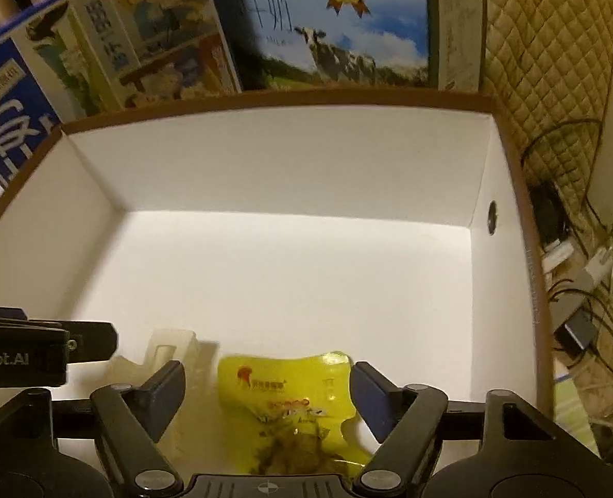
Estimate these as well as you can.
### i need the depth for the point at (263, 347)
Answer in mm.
It's 251 millimeters away.

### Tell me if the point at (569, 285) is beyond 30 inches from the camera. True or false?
False.

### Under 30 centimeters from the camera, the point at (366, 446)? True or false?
True.

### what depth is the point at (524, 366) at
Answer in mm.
It's roughly 126 millimeters from the lens.

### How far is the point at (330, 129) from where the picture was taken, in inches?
9.5 inches or so.

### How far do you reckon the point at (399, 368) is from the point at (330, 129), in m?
0.157 meters or so.

